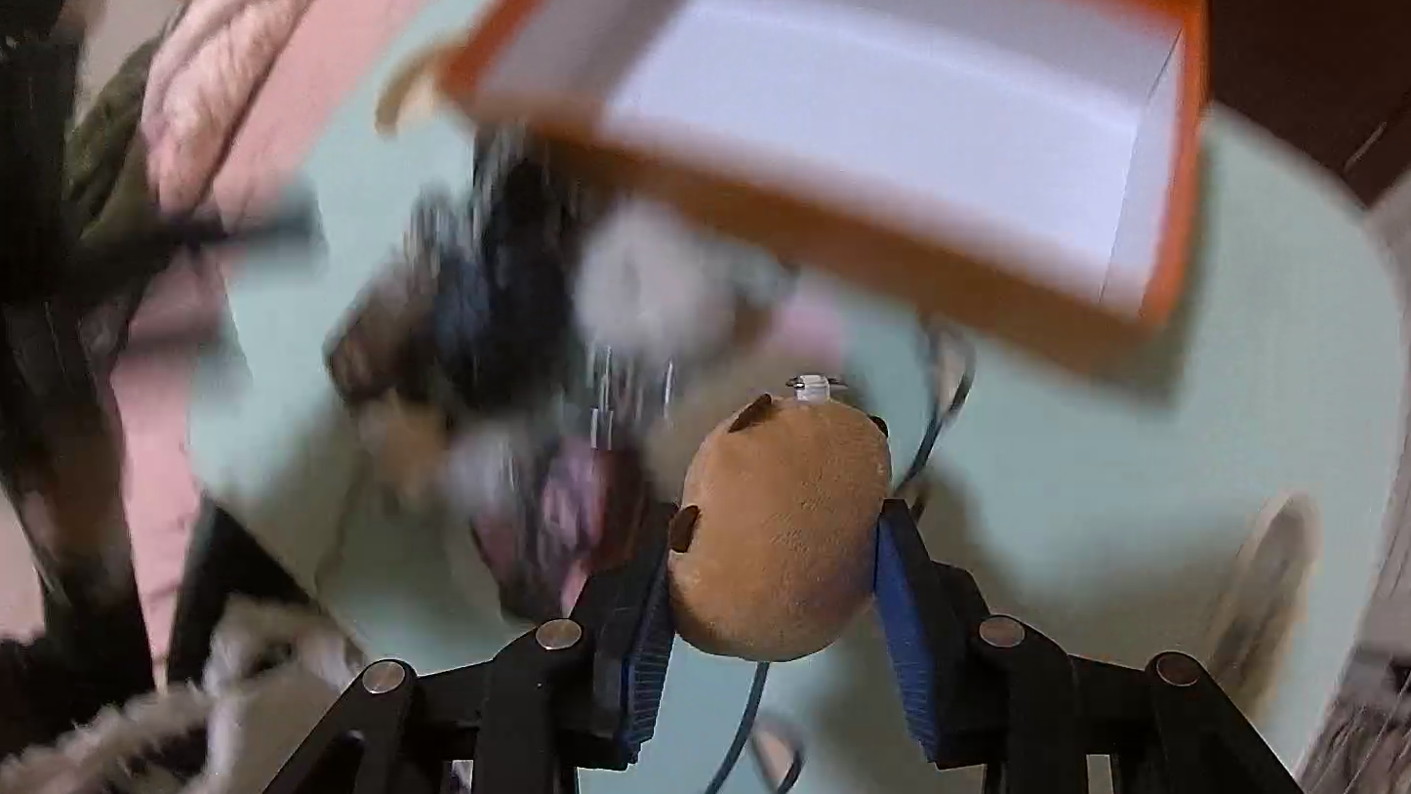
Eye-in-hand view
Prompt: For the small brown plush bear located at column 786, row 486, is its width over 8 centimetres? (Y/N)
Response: N

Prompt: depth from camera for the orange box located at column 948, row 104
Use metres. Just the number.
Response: 0.203

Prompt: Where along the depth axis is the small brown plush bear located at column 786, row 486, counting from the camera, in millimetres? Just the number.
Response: 102

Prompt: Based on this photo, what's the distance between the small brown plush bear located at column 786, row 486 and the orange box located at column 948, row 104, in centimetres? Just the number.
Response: 16.7

